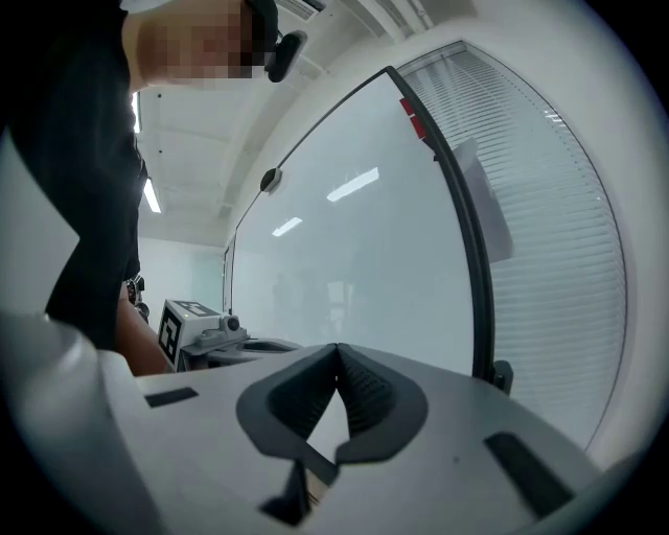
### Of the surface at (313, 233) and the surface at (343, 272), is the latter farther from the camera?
No.

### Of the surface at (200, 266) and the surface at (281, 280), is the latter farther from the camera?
No.

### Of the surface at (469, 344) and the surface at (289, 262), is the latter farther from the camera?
Yes.

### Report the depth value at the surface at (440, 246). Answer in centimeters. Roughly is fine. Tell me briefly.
Looks like 16 centimetres.

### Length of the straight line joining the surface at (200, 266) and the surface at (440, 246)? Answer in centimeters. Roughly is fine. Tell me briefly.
Roughly 496 centimetres in a straight line.

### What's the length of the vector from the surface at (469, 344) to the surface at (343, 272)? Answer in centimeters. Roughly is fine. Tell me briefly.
Close to 20 centimetres.

